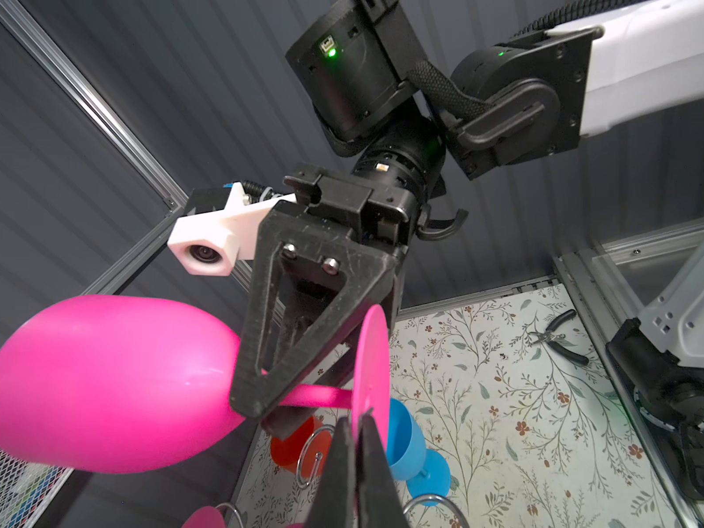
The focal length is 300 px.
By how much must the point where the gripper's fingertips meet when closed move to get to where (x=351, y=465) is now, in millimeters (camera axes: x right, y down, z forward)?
(0, -4, -21)

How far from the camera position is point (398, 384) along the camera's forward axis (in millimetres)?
621

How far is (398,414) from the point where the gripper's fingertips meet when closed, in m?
0.39

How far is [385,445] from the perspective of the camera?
111 millimetres

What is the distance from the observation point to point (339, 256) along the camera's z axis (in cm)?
13.2

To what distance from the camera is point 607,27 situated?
153mm

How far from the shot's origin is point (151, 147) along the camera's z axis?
645 mm

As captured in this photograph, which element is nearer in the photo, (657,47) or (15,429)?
(15,429)

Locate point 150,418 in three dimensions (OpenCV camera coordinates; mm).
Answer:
(-83, 59, 122)

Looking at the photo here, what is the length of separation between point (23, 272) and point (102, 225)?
5.50 inches

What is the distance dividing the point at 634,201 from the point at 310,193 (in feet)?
2.22

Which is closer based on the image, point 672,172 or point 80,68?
point 672,172

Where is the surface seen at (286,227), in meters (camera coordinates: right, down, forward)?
(-0.031, -0.016, 0.143)

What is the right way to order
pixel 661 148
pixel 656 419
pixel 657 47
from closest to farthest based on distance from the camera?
pixel 657 47
pixel 656 419
pixel 661 148

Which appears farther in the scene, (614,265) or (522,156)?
(614,265)

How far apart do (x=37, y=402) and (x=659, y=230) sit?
2.818ft

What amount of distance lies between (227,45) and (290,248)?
522mm

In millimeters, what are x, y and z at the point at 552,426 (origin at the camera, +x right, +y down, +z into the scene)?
(302, 229, 443)

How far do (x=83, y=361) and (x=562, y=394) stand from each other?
579 mm

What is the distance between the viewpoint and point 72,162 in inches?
21.65

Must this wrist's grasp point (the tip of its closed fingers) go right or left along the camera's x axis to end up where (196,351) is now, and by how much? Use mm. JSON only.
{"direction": "left", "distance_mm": 70}

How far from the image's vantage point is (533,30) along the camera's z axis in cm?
17.9

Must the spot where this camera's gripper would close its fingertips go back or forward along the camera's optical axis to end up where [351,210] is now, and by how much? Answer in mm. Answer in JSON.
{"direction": "forward", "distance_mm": 44}

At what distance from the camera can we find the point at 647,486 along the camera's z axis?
0.36 m

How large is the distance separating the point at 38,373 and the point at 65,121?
2.173ft

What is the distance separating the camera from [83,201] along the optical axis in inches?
21.68

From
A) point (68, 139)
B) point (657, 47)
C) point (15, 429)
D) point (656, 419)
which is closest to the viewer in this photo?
point (15, 429)
